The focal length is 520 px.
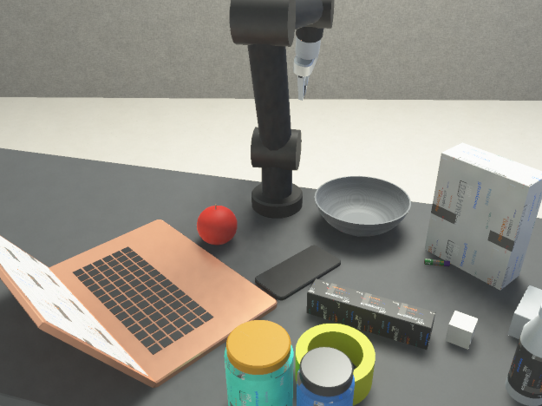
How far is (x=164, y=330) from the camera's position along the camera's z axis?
79.1cm

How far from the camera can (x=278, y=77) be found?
881 mm

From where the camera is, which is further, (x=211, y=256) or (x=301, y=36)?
(x=301, y=36)

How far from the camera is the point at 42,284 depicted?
73.1 cm

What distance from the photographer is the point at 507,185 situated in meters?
0.800

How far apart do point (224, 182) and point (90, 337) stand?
615 millimetres

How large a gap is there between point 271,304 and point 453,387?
296 millimetres

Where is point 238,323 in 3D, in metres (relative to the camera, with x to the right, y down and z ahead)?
(-0.050, 0.186, 0.803)

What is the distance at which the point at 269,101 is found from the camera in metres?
0.918

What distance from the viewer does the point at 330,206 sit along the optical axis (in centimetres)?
108.2

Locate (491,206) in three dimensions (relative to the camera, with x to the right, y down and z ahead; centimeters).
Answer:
(35.7, 0.6, 83.6)

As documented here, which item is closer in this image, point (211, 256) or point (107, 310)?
point (107, 310)

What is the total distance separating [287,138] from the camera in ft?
3.291

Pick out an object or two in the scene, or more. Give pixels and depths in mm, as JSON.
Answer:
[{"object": "box", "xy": [371, 313], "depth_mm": 778}, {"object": "jar", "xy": [325, 380], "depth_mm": 545}, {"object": "cube", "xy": [461, 330], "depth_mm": 757}, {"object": "laptop", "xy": [135, 300], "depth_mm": 849}]

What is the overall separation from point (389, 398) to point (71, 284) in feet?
1.806

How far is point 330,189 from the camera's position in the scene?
1092 mm

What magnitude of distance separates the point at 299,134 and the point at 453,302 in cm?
43.0

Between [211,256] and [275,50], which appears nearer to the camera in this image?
[275,50]
